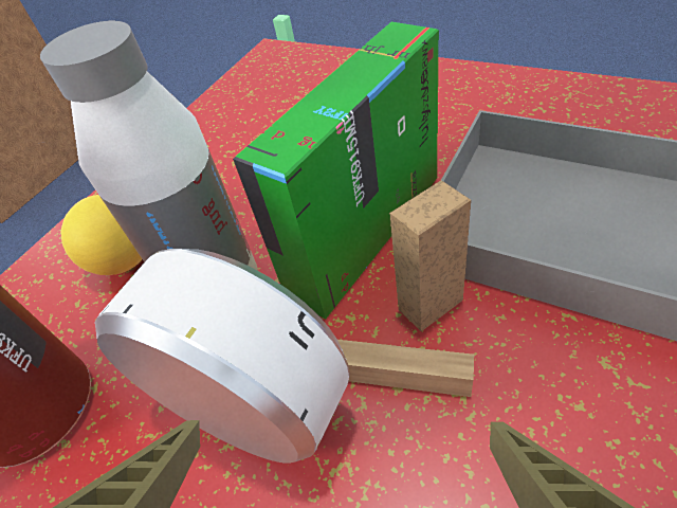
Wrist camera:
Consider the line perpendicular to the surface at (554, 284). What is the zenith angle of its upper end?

90°

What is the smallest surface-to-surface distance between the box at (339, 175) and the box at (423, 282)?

0.027 metres

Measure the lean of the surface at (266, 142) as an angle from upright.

90°

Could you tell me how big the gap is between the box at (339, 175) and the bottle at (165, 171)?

0.019 metres

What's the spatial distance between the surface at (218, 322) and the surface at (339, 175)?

0.083 metres

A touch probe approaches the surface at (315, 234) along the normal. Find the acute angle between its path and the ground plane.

0°

